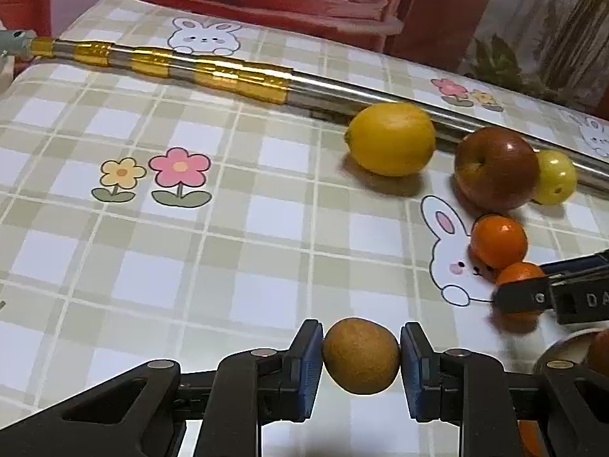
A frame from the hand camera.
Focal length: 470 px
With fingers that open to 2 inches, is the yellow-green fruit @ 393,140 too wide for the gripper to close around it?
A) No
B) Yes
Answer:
B)
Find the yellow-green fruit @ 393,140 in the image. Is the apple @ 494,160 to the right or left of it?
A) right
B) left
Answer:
A)
